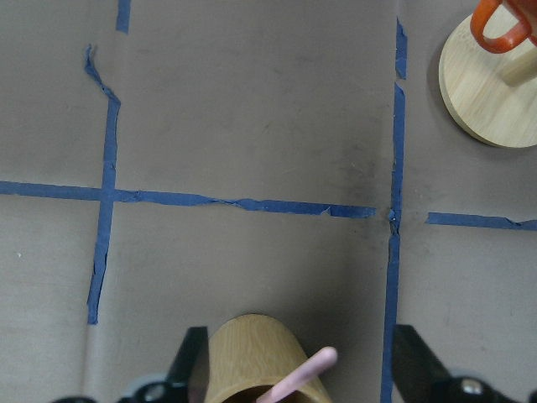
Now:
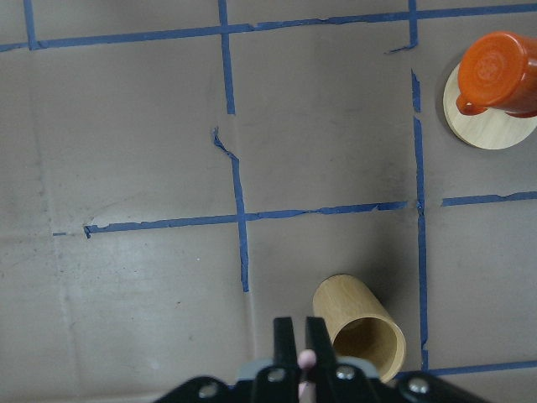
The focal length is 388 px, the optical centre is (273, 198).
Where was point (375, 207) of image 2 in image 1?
[325, 210]
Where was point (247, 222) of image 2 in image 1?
[117, 205]
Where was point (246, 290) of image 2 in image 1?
[92, 322]
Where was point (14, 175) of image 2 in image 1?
out of view
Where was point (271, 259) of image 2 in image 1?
[145, 273]
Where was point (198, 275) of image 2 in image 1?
[14, 284]
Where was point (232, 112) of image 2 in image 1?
[124, 29]
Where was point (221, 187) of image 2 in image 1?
[82, 140]
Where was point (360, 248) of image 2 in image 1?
[295, 272]
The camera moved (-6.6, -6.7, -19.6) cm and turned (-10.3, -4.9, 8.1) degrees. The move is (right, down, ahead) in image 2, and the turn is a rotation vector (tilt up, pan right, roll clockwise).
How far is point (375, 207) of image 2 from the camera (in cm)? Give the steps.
Same point in image 1: (325, 210)
Lens distortion: small
With the camera's turn undone = (325, 210) rotated by (10.3, 4.9, -8.1) degrees = (356, 130)
Disparity in y = 130 - 207 = -77 px
Pixels from centre = 130 - 198 = -68 px
Depth = (focal length · move down - pixels from centre · move ahead) / disparity = (388 · (-6.7) - (-68) · (-19.6)) / (-77) = (-2599.6 - 1332.8) / (-77) = -3932.4 / (-77) = 51.1 cm
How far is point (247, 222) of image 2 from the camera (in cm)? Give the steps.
Same point in image 1: (117, 205)
Lens distortion: small
With the camera's turn undone = (117, 205) rotated by (10.3, 4.9, -8.1) degrees = (151, 155)
Disparity in x = 151 - 247 = -96 px
Pixels from centre = 151 - 273 = -122 px
Depth = (focal length · move right - pixels from centre · move ahead) / disparity = (388 · (-6.6) - (-122) · (-19.6)) / (-96) = (-2560.8 - 2391.2) / (-96) = -4952 / (-96) = 51.6 cm
